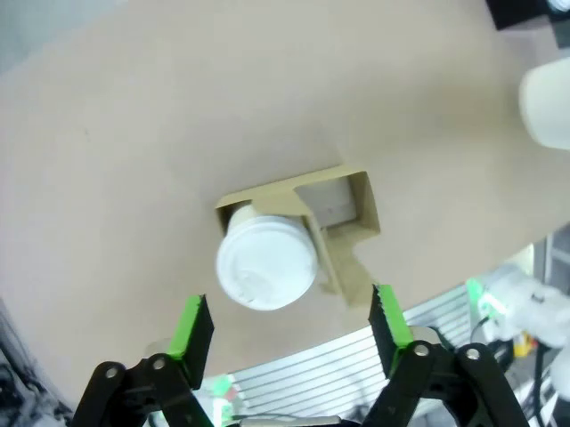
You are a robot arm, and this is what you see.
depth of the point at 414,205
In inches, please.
roughly 18.7 inches
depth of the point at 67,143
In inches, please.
roughly 15.4 inches
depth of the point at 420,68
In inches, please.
roughly 16.9 inches
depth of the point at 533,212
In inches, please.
roughly 20.4 inches
